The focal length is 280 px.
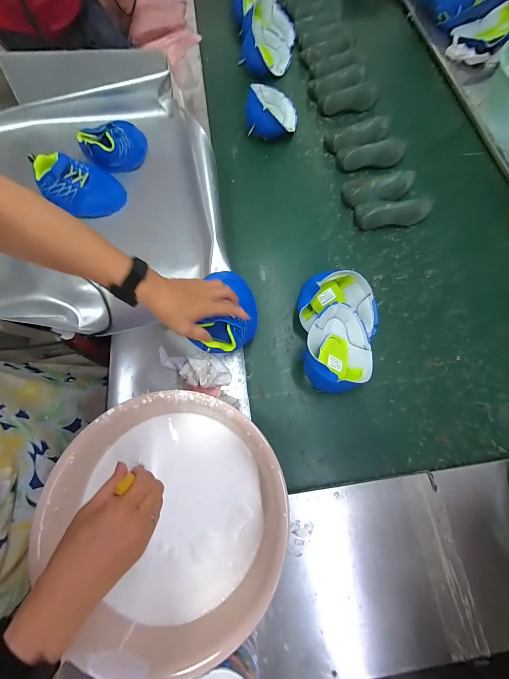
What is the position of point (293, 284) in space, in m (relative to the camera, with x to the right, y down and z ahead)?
(0.090, -0.126, 0.648)

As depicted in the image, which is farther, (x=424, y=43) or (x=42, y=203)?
(x=424, y=43)

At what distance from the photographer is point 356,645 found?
16.59 inches

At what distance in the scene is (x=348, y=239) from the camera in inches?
27.57

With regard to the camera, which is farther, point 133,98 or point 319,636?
point 133,98

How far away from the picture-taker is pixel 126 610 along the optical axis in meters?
0.374

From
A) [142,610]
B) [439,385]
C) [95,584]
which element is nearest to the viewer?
[95,584]

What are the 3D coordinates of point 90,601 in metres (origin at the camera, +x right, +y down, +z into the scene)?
(-0.153, 0.244, 0.269)

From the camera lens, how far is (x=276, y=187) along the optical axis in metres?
0.751

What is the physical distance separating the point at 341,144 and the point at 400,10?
831 millimetres

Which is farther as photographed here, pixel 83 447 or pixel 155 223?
pixel 155 223

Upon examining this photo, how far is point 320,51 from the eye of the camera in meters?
0.911

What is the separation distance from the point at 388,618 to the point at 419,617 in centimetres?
4.5

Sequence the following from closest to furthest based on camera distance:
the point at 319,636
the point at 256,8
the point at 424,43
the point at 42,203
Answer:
1. the point at 42,203
2. the point at 319,636
3. the point at 256,8
4. the point at 424,43

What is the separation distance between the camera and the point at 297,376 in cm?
58.2

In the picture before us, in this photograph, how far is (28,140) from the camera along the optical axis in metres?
0.737

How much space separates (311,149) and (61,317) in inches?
30.88

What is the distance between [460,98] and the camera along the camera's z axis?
2.904 ft

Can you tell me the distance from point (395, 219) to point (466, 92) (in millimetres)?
596

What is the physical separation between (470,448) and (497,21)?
1.360 meters

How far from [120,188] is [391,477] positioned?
0.840 metres

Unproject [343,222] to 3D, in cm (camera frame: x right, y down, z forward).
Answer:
(22.6, -29.8, 71.8)

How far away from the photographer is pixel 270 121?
74.9cm
